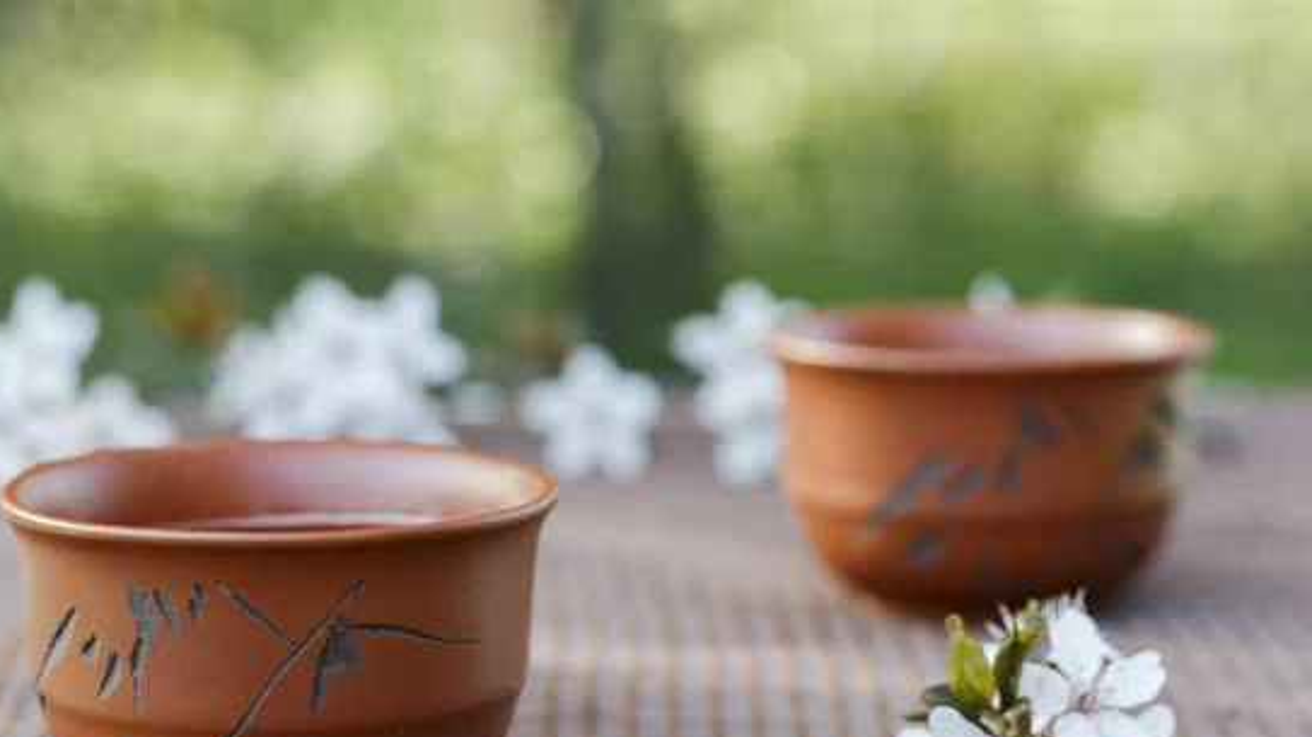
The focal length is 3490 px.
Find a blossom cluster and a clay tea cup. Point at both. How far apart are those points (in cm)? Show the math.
Blossom cluster: pixel (1037, 730), depth ≈ 46.0 cm
Clay tea cup: pixel (279, 629), depth ≈ 42.7 cm
Difference in the image plane ≈ 9.8 cm
Depth difference = 46.0 - 42.7 = 3.3 cm
Total distance = sqrt(difference in the image plane^2 + depth difference^2) = sqrt(9.8^2 + 3.3^2) = 10.3 cm
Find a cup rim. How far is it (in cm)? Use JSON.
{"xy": [279, 535], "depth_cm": 42.5}
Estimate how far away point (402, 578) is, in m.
0.431
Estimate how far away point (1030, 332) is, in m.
0.613
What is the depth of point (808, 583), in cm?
60.3
